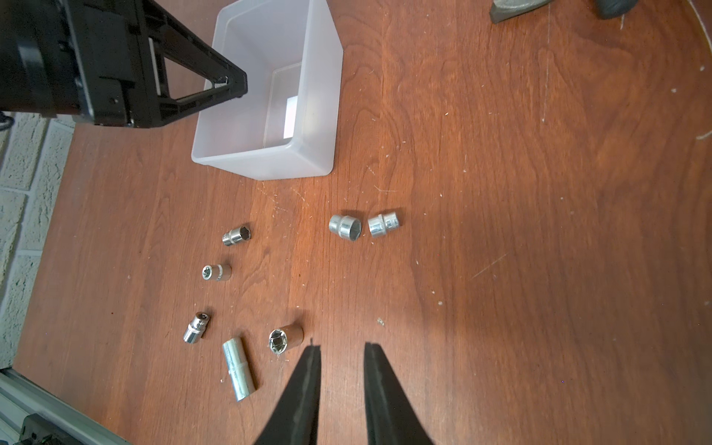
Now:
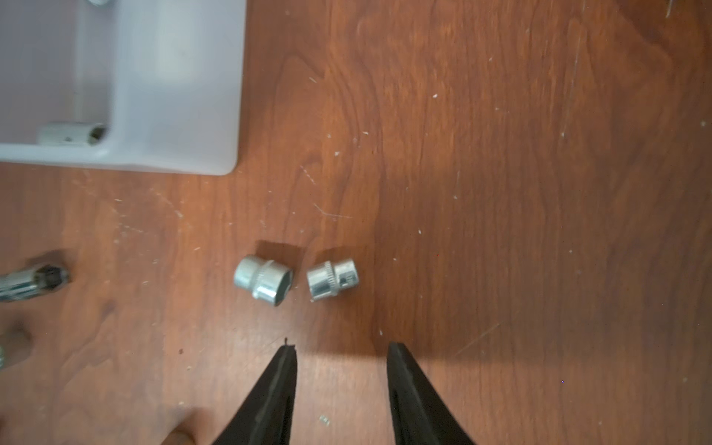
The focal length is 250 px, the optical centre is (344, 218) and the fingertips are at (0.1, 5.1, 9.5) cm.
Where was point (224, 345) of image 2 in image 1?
[322, 271]
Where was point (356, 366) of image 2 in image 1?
[401, 286]
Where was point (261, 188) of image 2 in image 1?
[345, 180]
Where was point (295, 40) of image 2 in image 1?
[364, 102]
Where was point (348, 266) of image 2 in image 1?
[392, 216]
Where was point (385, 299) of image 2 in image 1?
[419, 240]
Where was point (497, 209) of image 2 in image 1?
[496, 175]
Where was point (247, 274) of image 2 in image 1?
[335, 221]
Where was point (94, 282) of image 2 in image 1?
[261, 238]
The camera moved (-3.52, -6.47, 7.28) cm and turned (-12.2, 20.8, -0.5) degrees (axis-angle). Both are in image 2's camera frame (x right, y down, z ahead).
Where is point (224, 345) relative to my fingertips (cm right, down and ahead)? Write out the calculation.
In image 1: (322, 271)
Lens distortion: small
With the camera's turn undone = (322, 271) rotated by (12.2, -20.8, 0.5) degrees = (224, 218)
Shift in y = 218 - 345 = -127 px
Pixels from centre = 218 - 218 = 0 px
Depth = (focal length * move down - pixels from centre * move ahead) / shift = (250 * (-6.47) - 0 * 7.28) / (-127) = (-1617.5 - 0) / (-127) = -1617.5 / (-127) = 12.7 cm
Right of the camera ≈ -6.1 cm
Down from the camera ≈ 6.0 cm
Offset = (right, down, depth) - fingertips = (-6.1, 6.0, 12.7) - (0.1, 5.1, 9.5) = (-6.2, 0.9, 3.2) cm
Would the fingertips close on that exact spot? no
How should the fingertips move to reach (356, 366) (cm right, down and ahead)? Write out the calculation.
In image 1: (401, 286)
Lens distortion: small
With the camera's turn undone = (401, 286) rotated by (12.2, -20.8, 0.5) degrees = (308, 230)
Shift in y = 230 - 366 = -136 px
Pixels from centre = 230 - 218 = 12 px
Depth = (focal length * move down - pixels from centre * move ahead) / shift = (250 * (-6.47) - 12 * 7.28) / (-136) = (-1617.5 - 87.36) / (-136) = -1704.86 / (-136) = 12.5 cm
Right of the camera ≈ 0.6 cm
Down from the camera ≈ 6.9 cm
Offset = (right, down, depth) - fingertips = (0.6, 6.9, 12.5) - (0.1, 5.1, 9.5) = (0.5, 1.8, 3.0) cm
Would the fingertips close on that exact spot? no
